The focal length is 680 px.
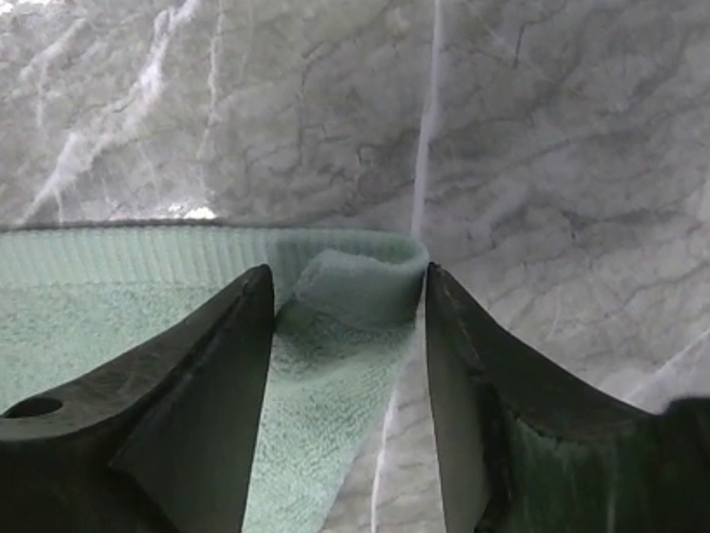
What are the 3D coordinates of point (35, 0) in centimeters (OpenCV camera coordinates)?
(-6.3, -5.3, 13.2)

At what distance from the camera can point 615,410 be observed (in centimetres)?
7.6

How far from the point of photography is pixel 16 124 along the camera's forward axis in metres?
0.143

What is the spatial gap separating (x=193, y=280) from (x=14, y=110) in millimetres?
53

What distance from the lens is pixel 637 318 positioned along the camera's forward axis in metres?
0.170

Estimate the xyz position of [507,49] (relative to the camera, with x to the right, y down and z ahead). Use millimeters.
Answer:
(32, -45, 138)

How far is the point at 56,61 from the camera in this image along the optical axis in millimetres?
138

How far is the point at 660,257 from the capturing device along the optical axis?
0.532 ft

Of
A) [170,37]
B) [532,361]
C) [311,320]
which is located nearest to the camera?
[532,361]

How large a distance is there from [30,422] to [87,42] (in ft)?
0.301

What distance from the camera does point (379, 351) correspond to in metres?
0.167

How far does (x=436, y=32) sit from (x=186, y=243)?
0.239 ft

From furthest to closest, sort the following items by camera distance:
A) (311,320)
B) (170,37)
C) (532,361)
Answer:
(311,320) → (170,37) → (532,361)

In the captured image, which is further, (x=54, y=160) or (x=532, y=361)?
(x=54, y=160)

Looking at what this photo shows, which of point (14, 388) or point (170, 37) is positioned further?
point (14, 388)

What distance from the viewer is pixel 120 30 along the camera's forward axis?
13.5cm

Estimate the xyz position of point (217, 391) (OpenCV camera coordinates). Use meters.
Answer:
(-0.020, 0.018, 0.102)

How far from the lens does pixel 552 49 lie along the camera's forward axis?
138mm

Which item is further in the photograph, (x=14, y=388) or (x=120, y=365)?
(x=14, y=388)

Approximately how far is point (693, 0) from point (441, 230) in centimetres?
7.2

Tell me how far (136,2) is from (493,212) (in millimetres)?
88

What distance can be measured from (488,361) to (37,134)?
0.108 meters

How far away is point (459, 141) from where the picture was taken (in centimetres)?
14.7
